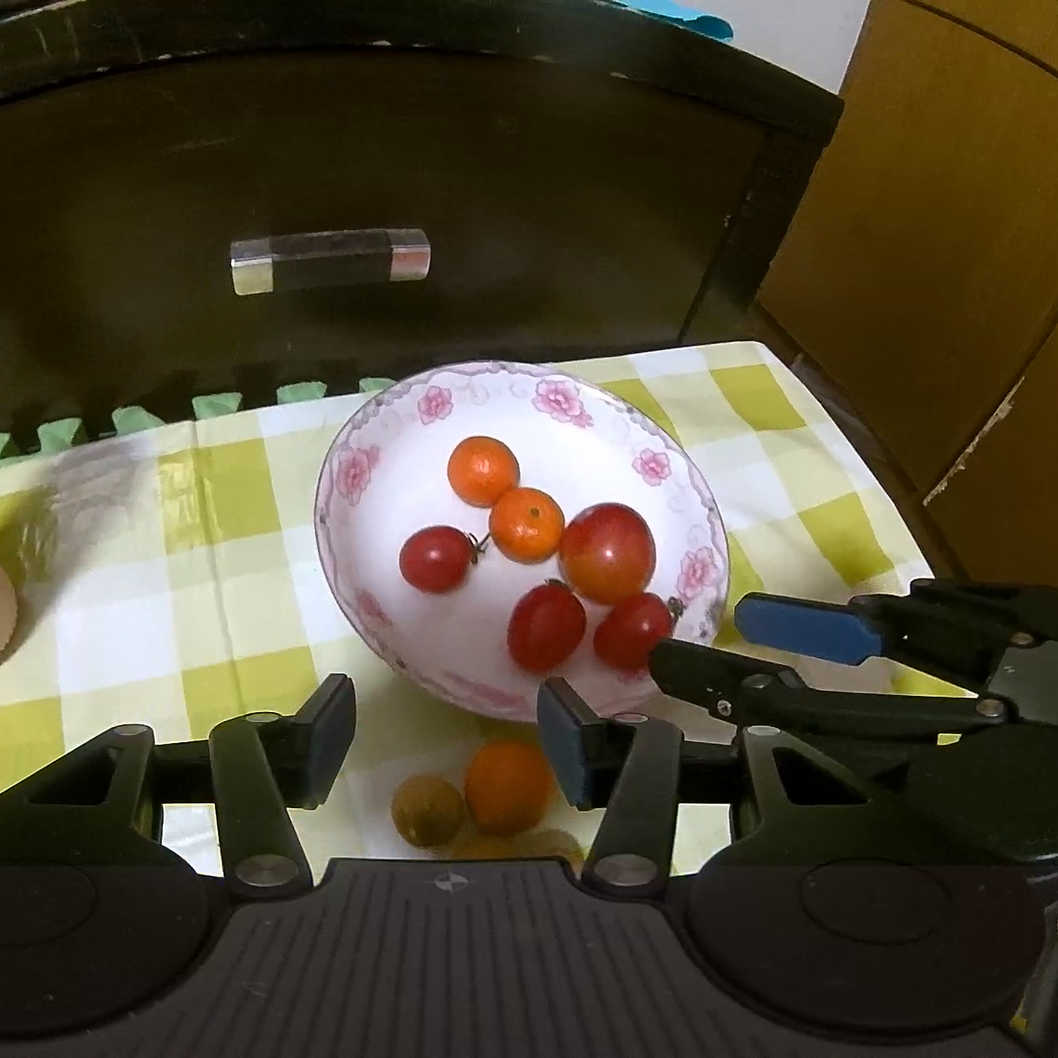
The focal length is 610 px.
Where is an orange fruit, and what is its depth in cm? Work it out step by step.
Pixel: (481, 468)
Edges: (455, 491), (507, 447)
Size in the image = √((507 - 455)² + (491 - 447)²) = 68 px
Actual size ≈ 3.0 cm
Depth = focal length · actual size / size in the image = 610 · 3.0 / 68 = 26.9 cm
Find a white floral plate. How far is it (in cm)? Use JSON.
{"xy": [580, 446], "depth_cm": 30.0}
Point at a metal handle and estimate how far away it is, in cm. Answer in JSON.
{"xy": [363, 255], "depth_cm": 24.2}
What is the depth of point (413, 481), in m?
0.276
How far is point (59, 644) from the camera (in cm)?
21.8
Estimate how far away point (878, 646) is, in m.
0.149
